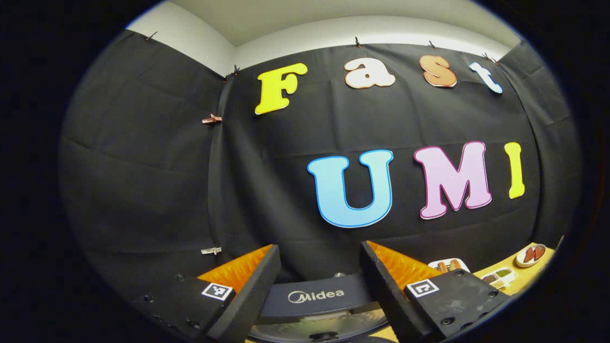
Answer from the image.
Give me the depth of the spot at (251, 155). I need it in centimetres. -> 76.7
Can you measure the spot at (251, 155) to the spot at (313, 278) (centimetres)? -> 65.3
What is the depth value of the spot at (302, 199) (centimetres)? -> 67.7
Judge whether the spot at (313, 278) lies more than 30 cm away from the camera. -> Yes.
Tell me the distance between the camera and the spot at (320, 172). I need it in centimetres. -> 67.6
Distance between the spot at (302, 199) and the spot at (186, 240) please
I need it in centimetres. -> 54.0
